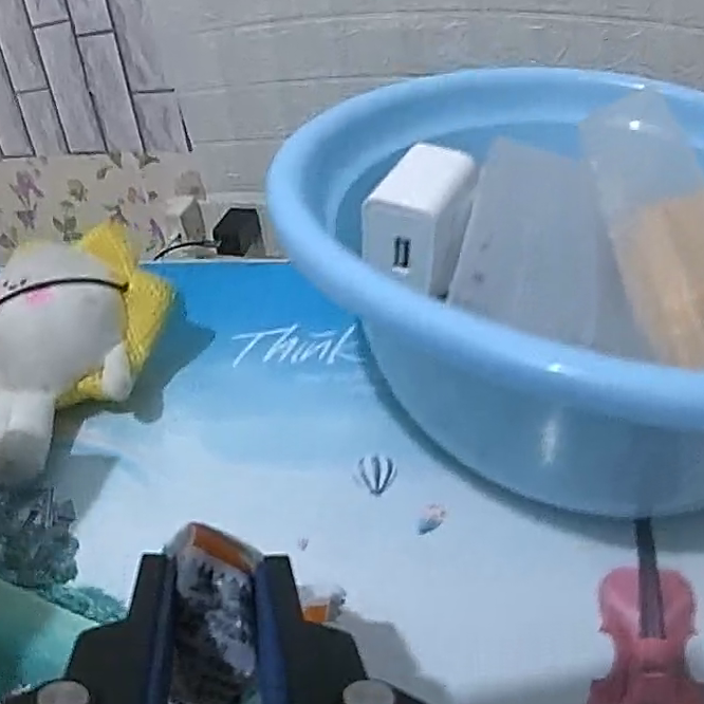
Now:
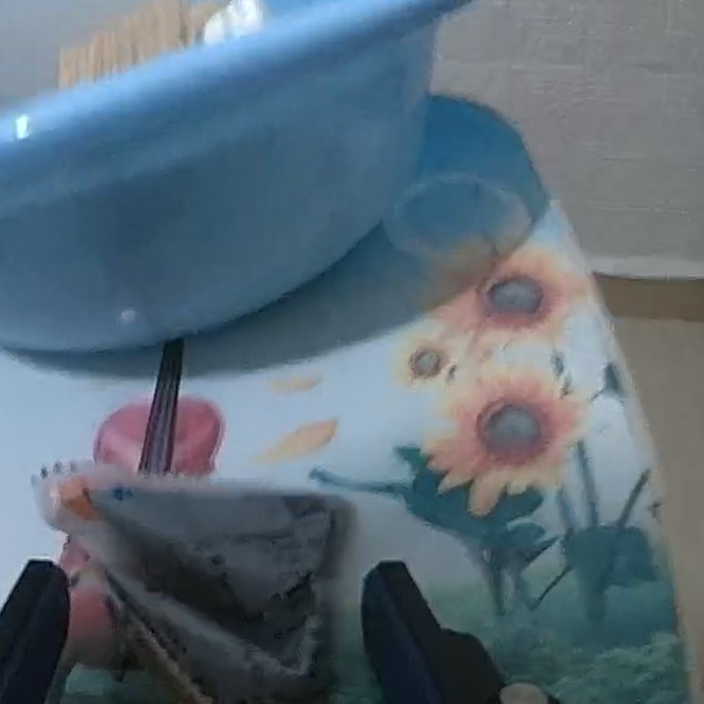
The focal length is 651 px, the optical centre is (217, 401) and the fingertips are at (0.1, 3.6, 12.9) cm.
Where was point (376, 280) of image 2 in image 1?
out of view
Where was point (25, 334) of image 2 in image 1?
[521, 485]
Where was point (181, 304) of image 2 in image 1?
[674, 500]
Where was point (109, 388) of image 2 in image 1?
[596, 548]
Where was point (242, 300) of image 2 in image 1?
out of view
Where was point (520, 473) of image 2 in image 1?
out of view
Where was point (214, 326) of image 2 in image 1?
[681, 513]
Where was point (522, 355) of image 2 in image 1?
out of view
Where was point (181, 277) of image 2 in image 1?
[683, 484]
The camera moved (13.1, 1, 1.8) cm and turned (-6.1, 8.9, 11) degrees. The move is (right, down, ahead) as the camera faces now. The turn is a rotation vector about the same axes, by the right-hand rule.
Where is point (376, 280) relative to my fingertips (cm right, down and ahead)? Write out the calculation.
In image 1: out of view, so can't triangulate
Estimated depth: about 18.8 cm
Right of the camera: about 4.8 cm
Down from the camera: about -3.6 cm
From the fingertips = (right, down, depth) - fingertips = (4.8, -3.6, 18.8) - (0.1, 3.6, 12.9) = (4.7, -7.2, 5.9) cm
Between the fingers? no
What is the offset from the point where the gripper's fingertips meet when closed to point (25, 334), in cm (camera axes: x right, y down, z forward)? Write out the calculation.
In image 1: (521, 485)
Lens distortion: too large to triangulate
Estimated depth: about 17.5 cm
Right of the camera: about -5.3 cm
Down from the camera: about -1.9 cm
From the fingertips = (right, down, depth) - fingertips = (-5.3, -1.9, 17.5) - (0.1, 3.6, 12.9) = (-5.4, -5.5, 4.6) cm
Between the fingers? no
